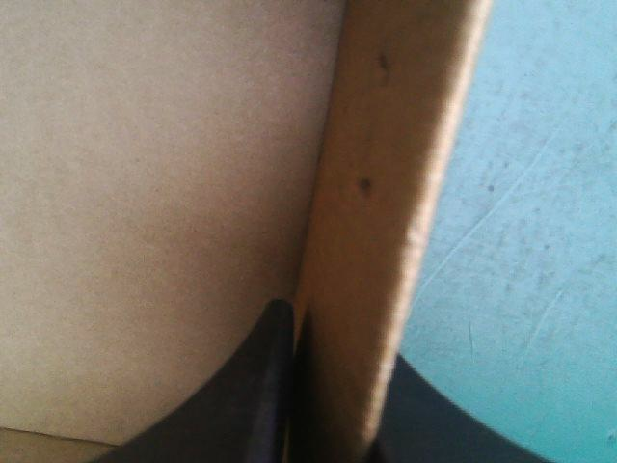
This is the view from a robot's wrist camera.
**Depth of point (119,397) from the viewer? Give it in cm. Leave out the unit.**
17.1

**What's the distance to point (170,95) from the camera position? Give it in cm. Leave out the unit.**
15.4

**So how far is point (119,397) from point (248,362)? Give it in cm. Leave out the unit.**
10.8

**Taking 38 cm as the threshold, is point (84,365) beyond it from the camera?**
No.

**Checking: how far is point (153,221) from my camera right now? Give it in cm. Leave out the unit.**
16.1

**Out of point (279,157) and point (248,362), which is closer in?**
point (248,362)

